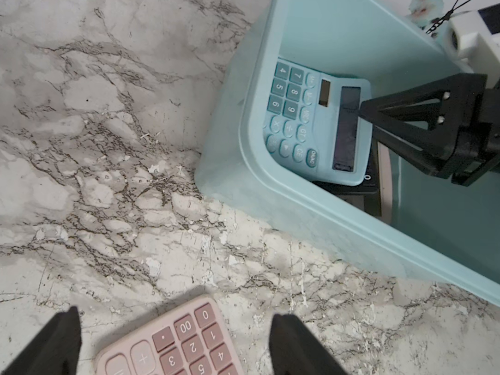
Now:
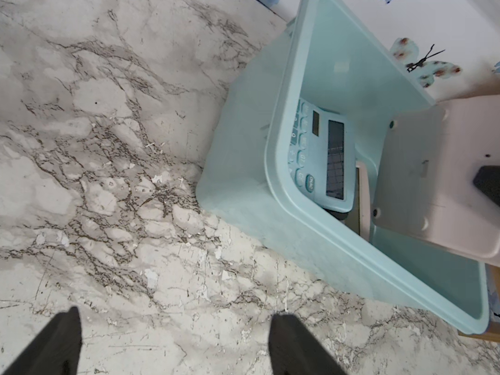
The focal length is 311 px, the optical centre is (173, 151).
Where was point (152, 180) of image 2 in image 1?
[149, 170]
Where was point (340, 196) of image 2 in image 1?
[350, 169]
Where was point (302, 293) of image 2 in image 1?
[320, 274]
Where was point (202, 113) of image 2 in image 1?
[199, 98]
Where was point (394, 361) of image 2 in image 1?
[436, 343]
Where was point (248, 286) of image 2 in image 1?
[258, 270]
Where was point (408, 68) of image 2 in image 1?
[434, 23]
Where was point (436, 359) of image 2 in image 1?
[490, 340]
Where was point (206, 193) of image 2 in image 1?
[204, 178]
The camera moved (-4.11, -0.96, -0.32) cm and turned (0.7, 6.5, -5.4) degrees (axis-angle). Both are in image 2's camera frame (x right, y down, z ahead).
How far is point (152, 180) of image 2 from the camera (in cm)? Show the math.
Match in image 1: (149, 170)
Lens distortion: small
With the camera's turn undone = (149, 170) rotated by (-0.7, -6.5, 5.4) degrees = (111, 170)
Disparity in x = 111 - 152 = -41 px
Pixels from centre = 111 - 173 = -62 px
Depth = (focal length · move right - pixels from centre · move ahead) / disparity = (311 · (-4.11) - (-62) · (-0.32)) / (-41) = (-1278.21 - 19.84) / (-41) = -1298.05 / (-41) = 31.7 cm
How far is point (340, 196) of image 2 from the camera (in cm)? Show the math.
Match in image 1: (350, 169)
Lens distortion: small
With the camera's turn undone = (350, 169) rotated by (-0.7, -6.5, 5.4) degrees = (304, 186)
Disparity in x = 304 - 340 = -36 px
Pixels from centre = 304 - 173 = 131 px
Depth = (focal length · move right - pixels from centre · move ahead) / disparity = (311 · (-4.11) - 131 · (-0.32)) / (-36) = (-1278.21 - (-41.92)) / (-36) = -1236.29 / (-36) = 34.3 cm
